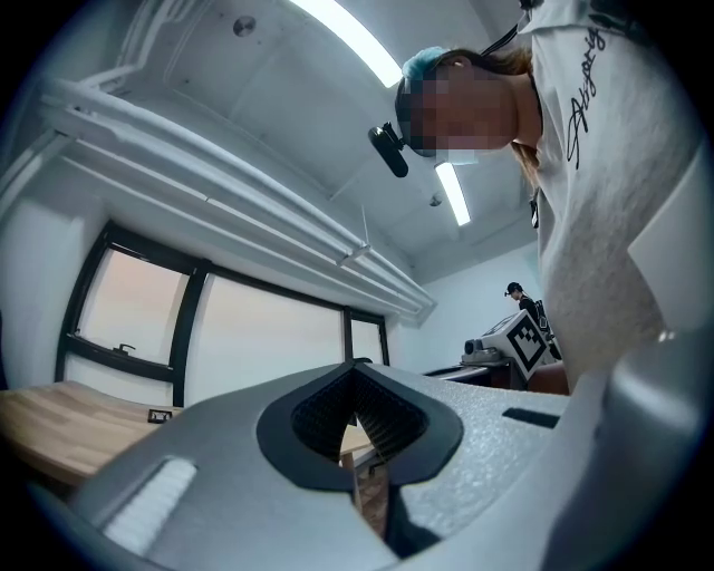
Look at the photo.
**Question:** Checking: how far is the surface at [440, 270] from my camera right now? [m] Answer in a sentence.
**Answer:** The distance between the lens and the surface at [440, 270] is 3.40 metres.

**Question:** Relative to the camera, is the surface at [204, 265] nearer than the surface at [389, 201]? Return a boolean.
**Answer:** true

**Question:** depth of the surface at [346, 335]
[m] Answer in a sentence.
**Answer:** The picture puts the surface at [346, 335] at a depth of 2.11 metres.

**Question:** Which is more close to camera, the surface at [348, 319] or the surface at [269, 191]? Answer in a sentence.
**Answer:** Checking the surface at [348, 319] against the surface at [269, 191], the one with less depth is the surface at [269, 191].

**Question:** How far is it from the surface at [269, 191] over to the surface at [204, 265]? [m] Answer in a sentence.
**Answer:** The straight-line distance between the surface at [269, 191] and the surface at [204, 265] is 0.82 metres.

**Question:** how far is it the surface at [389, 201] to the surface at [251, 146]
[m] Answer in a sentence.
**Answer:** The distance of the surface at [389, 201] from the surface at [251, 146] is about 2.06 metres.

**Question:** Would you say the surface at [251, 146] lies more than 3 metres from where the camera is? Return a boolean.
**Answer:** false

